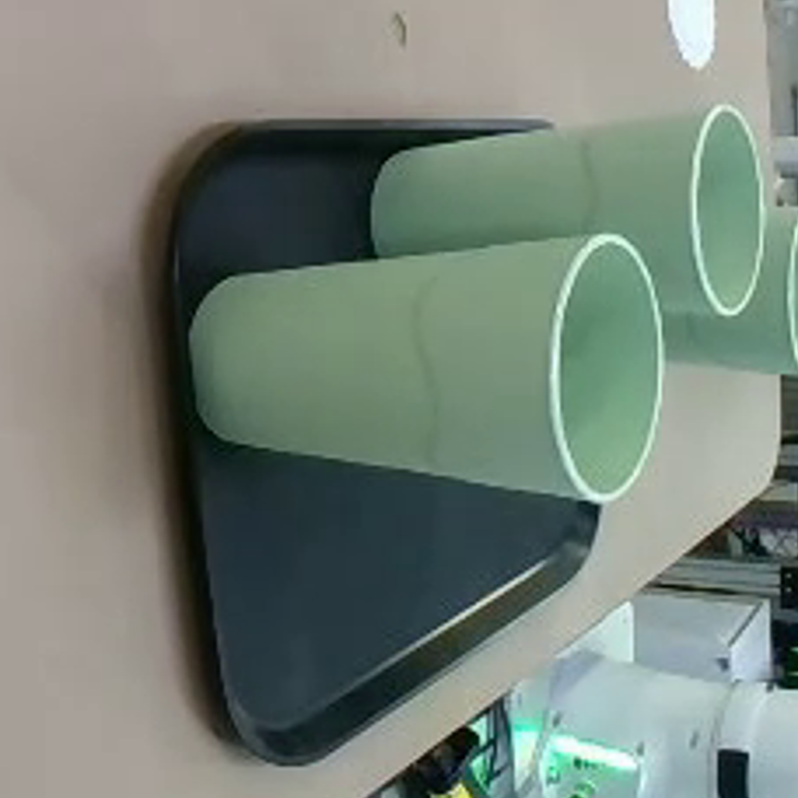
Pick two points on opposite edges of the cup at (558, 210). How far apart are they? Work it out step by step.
Real size ~ 17.1 cm
Edge pixels: (372, 210), (764, 210)
Size in the image = 764 - 372 = 392 px
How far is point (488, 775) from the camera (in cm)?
91.5
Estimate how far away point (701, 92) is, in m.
0.905
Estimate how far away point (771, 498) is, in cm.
273.6
